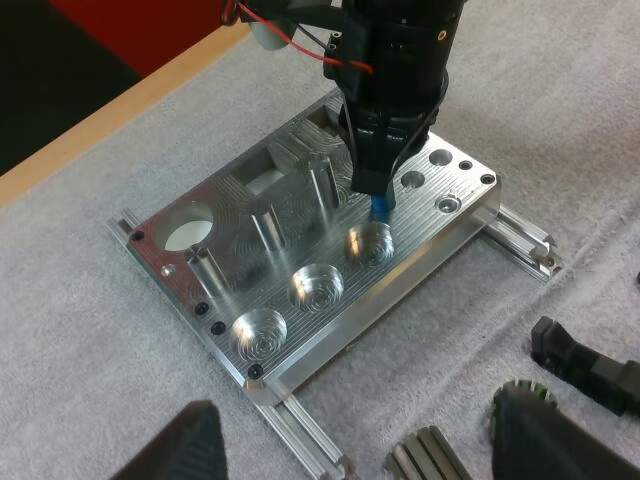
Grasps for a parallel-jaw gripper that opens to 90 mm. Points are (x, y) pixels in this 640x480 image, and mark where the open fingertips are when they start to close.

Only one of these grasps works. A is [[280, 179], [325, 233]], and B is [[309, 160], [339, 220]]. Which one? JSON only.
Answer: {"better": "B", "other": "slips"}

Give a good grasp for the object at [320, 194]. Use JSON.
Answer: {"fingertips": [[299, 196], [351, 183]]}

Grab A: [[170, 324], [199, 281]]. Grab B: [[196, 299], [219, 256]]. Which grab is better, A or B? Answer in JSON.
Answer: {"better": "B", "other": "finger_hits_object"}

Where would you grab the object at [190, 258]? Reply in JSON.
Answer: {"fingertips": [[185, 291], [234, 263]]}

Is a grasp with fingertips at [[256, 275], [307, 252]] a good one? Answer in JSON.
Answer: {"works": false, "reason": "misses"}

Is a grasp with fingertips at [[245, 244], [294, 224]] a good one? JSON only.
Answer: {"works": true}

